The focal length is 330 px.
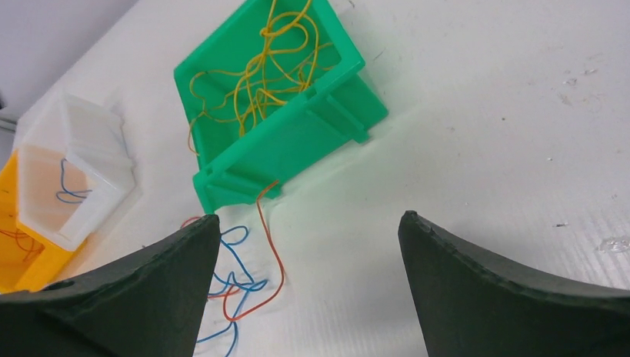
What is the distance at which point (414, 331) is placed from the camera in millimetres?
205

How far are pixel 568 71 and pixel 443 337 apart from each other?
0.183 m

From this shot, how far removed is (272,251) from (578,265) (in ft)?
0.664

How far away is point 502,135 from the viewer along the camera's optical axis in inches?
8.10

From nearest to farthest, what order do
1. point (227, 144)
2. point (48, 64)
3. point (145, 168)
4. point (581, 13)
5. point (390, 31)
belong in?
point (581, 13), point (390, 31), point (227, 144), point (145, 168), point (48, 64)

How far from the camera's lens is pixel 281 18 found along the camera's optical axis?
24.4 centimetres

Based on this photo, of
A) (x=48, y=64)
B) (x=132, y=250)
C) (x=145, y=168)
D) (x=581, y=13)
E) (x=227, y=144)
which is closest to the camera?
(x=581, y=13)

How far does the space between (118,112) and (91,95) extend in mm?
125

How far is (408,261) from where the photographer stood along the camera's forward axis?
0.450 feet

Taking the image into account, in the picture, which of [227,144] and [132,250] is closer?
[227,144]

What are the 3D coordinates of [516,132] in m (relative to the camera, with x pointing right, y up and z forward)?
(0.123, 0.028, 0.202)

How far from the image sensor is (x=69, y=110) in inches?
15.86

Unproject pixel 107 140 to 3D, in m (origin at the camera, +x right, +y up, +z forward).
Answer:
(-0.270, 0.049, 0.426)

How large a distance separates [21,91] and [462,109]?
2.895 feet

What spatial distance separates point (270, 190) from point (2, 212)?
48.4cm

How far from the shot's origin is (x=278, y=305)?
0.262 metres

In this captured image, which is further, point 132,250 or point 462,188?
point 132,250

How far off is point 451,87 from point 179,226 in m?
0.291

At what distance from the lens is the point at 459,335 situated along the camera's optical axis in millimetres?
90

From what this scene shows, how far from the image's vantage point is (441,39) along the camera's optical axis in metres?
0.244

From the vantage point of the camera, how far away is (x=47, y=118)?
444 millimetres

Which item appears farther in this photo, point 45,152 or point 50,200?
point 45,152

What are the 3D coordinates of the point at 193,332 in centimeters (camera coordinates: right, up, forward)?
(-4.2, -5.4, 11.4)
